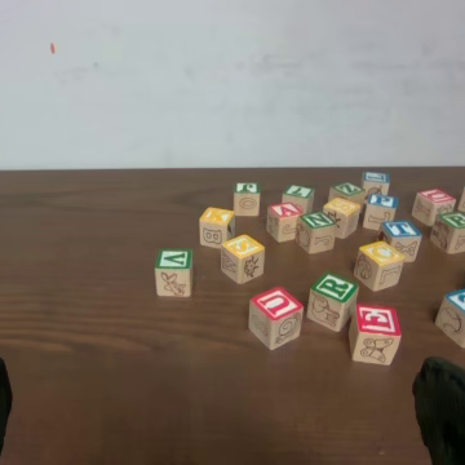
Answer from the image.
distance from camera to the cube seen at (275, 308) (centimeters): 31.4
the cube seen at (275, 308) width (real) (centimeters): 4.6
